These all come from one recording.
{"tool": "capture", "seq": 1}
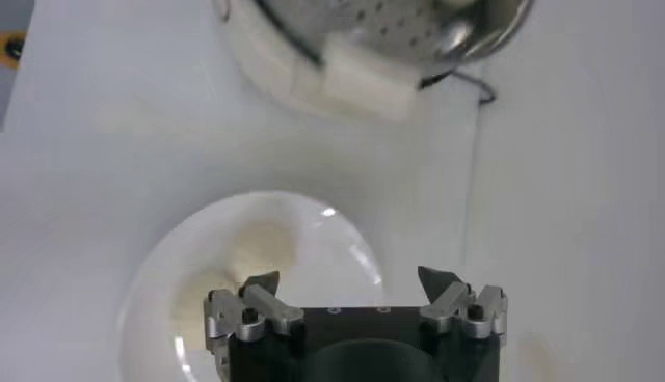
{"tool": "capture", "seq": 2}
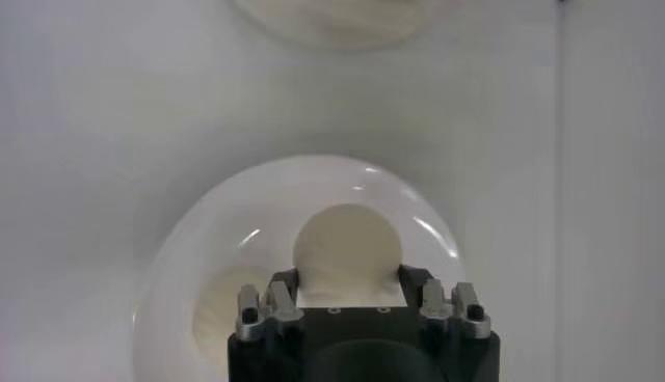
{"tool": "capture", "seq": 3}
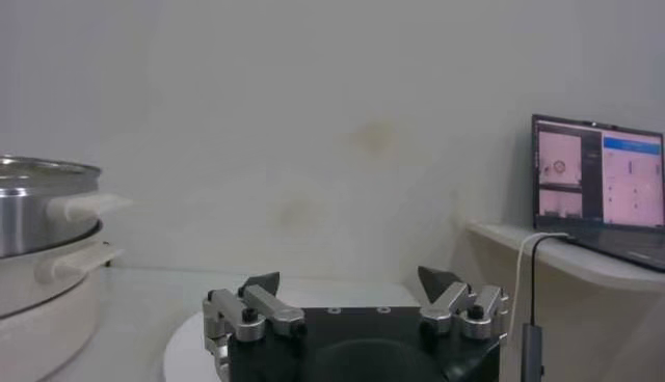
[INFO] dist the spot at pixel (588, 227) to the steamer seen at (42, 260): 93.1 centimetres
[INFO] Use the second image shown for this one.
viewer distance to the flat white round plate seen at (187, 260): 28.7 centimetres
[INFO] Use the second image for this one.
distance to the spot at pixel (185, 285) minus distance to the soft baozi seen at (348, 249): 5.9 centimetres
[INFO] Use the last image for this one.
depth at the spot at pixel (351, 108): 71.7 centimetres
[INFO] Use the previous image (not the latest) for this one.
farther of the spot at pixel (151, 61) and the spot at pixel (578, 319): the spot at pixel (578, 319)
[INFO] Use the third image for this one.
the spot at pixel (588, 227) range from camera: 73.6 centimetres
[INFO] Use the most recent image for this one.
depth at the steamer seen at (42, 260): 33.2 centimetres
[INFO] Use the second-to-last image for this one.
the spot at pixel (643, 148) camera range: 44.0 centimetres
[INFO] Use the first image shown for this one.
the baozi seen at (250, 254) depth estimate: 40.6 centimetres
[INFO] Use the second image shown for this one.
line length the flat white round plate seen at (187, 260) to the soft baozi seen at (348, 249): 14.6 centimetres
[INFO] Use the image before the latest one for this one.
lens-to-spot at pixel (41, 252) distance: 26.9 centimetres
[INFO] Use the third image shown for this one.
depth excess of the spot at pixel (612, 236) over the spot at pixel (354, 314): 50.9 centimetres
